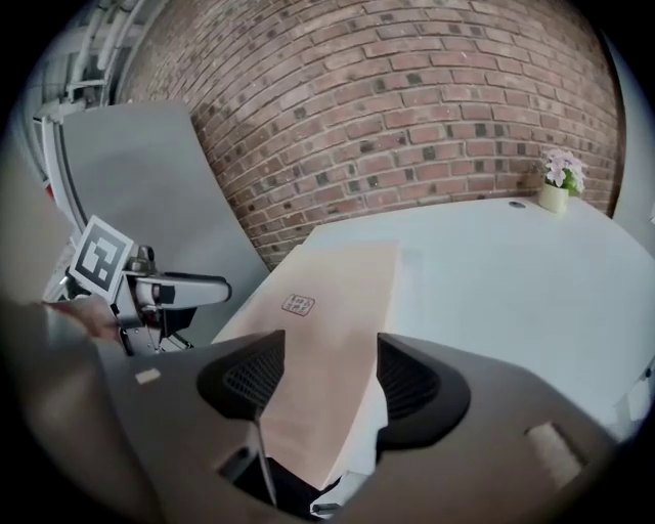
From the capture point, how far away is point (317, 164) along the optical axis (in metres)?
0.477

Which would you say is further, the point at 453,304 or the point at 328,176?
the point at 328,176

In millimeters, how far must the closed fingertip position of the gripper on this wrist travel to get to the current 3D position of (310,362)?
69

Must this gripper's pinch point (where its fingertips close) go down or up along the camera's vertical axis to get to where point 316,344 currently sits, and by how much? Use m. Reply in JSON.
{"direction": "down", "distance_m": 0.042}

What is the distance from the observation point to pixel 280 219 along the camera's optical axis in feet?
2.141

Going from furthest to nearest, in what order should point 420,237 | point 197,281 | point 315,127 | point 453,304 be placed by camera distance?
point 315,127 > point 420,237 > point 453,304 > point 197,281

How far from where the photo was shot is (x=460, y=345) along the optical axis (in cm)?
15.0

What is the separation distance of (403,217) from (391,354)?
0.469 meters

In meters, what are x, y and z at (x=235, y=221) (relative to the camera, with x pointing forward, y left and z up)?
(0.609, 0.413, 0.167)

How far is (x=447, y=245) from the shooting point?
293mm

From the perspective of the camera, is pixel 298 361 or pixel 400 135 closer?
pixel 298 361

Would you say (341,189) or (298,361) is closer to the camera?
(298,361)

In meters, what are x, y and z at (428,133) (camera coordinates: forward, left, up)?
(0.333, -0.291, 0.372)

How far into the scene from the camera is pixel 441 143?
0.338m

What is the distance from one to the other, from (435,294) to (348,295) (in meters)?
0.152

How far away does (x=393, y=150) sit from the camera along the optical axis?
0.396 m

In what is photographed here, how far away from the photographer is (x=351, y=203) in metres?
0.536

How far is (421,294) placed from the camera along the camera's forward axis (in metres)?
0.234

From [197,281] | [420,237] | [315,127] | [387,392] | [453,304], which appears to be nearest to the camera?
[387,392]

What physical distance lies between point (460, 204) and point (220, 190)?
903 mm

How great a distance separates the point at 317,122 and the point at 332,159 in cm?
12.9

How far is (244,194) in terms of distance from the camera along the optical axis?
2.014ft

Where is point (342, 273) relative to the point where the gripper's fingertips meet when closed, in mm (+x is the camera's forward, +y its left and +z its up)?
(127, -26, 31)

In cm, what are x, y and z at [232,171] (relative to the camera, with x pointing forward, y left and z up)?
(55.2, 41.9, 38.2)

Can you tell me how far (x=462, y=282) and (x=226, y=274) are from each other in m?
0.715

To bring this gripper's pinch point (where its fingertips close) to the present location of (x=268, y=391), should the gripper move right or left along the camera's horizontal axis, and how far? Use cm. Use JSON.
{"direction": "left", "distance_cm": 3.0}

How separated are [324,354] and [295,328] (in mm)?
54
